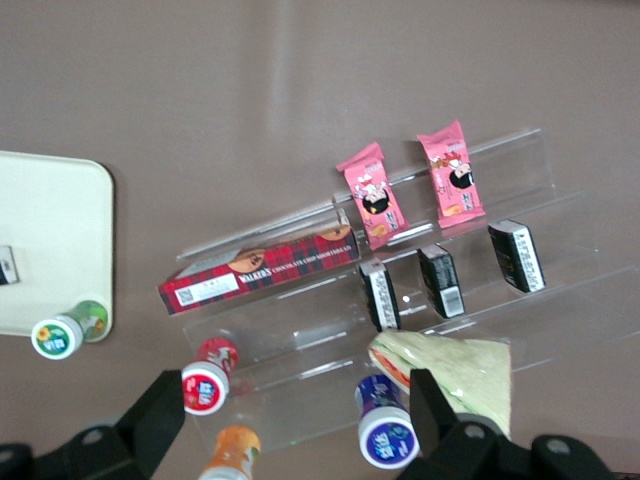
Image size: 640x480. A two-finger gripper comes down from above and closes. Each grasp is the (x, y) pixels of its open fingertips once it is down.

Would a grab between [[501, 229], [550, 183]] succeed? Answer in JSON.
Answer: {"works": false, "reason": "finger_hits_object"}

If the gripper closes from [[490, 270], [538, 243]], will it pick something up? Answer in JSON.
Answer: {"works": true}

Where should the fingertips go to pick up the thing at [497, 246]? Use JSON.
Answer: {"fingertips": [[487, 261], [538, 243]]}

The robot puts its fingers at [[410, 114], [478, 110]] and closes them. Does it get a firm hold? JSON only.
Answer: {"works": false, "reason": "misses"}

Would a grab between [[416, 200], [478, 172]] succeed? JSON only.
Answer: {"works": true}

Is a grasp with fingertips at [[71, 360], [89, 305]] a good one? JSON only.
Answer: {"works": true}

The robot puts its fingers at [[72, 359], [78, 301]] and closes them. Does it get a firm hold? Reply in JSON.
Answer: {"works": true}

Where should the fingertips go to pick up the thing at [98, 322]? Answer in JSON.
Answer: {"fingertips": [[52, 306], [87, 351]]}

